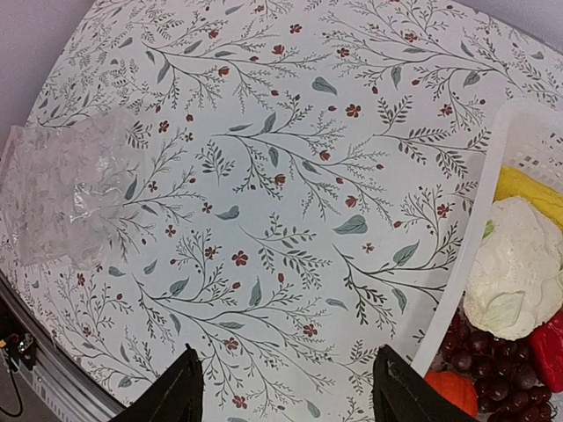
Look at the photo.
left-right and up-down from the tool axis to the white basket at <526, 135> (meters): 0.21 to the right and 0.06 up
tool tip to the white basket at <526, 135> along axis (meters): 0.14
